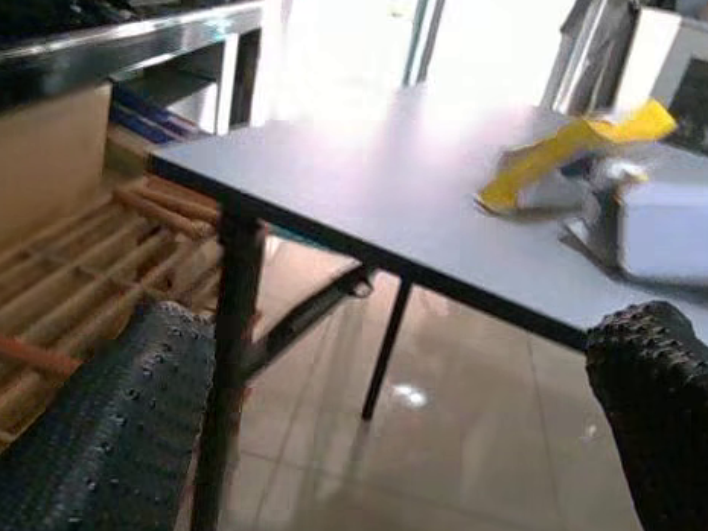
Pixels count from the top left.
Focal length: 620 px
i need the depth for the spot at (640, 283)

I'd say 0.409 meters.

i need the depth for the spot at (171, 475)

I'd say 0.079 meters.

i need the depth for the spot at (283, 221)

I'd say 0.419 meters.

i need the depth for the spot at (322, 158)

I'd say 0.501 meters.

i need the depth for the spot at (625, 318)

I'd say 0.093 meters.

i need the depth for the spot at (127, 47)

I'd say 0.939 meters.

